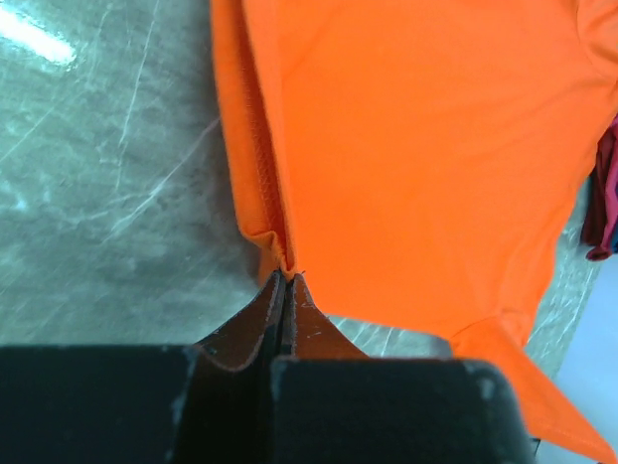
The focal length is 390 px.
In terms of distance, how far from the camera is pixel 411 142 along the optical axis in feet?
1.131

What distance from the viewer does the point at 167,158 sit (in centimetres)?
23.0

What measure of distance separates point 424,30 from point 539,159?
10.22 inches

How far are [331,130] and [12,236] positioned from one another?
0.689 feet

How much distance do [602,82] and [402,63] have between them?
37.9cm

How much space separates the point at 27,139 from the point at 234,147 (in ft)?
0.335

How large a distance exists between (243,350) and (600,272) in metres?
0.847

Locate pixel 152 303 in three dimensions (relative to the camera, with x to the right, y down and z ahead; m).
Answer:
(-0.100, 0.046, 0.245)

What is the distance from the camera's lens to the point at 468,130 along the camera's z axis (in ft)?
1.270

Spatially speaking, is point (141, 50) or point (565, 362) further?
point (565, 362)

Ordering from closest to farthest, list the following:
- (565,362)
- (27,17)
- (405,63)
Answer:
(27,17) → (405,63) → (565,362)

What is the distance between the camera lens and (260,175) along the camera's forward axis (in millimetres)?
217

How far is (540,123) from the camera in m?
0.464

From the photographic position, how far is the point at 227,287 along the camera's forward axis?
0.274 metres

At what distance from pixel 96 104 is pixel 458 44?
305mm

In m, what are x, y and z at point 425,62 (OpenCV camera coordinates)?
(0.099, -0.145, 0.331)

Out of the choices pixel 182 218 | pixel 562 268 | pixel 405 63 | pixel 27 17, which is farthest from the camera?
pixel 562 268

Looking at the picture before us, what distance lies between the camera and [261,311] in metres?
0.101

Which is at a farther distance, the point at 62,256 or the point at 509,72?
the point at 509,72

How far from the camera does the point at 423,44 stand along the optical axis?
32.6 centimetres

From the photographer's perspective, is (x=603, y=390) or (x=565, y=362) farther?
(x=565, y=362)

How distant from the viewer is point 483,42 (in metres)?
0.369

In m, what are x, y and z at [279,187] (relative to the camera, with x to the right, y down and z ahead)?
(-0.016, -0.025, 0.219)
